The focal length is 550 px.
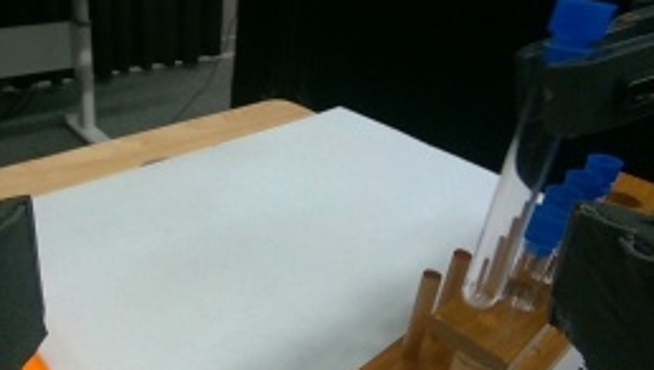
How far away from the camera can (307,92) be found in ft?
4.81

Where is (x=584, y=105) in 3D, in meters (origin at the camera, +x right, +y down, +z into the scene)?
(0.078, -0.024, 0.183)

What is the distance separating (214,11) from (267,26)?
1.25m

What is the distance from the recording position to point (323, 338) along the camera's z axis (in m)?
0.34

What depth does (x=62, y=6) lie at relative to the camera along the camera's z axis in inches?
77.97

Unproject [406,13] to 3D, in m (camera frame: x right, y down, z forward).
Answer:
(0.158, -0.351, 1.177)

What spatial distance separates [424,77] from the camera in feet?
3.83

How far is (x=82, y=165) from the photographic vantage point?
50.3 cm

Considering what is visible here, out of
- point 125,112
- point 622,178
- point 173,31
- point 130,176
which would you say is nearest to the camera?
point 622,178

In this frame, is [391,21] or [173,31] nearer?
[391,21]

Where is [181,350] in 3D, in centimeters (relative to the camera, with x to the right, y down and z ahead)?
(-8.3, 9.5, 30.4)

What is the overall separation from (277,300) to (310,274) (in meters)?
0.04

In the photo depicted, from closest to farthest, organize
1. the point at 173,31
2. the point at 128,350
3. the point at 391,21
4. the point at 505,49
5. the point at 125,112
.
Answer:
1. the point at 128,350
2. the point at 505,49
3. the point at 391,21
4. the point at 125,112
5. the point at 173,31

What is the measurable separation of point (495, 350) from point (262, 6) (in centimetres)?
137.9

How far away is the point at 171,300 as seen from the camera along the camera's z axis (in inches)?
13.31

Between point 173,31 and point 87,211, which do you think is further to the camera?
point 173,31

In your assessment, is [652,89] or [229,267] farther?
[229,267]

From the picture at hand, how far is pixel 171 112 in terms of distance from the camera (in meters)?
2.12

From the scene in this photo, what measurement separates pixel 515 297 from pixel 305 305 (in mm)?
141

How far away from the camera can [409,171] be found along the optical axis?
561 mm

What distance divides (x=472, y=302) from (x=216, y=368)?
5.90 inches

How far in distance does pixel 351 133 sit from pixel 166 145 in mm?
203

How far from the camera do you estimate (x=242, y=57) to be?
1.59m
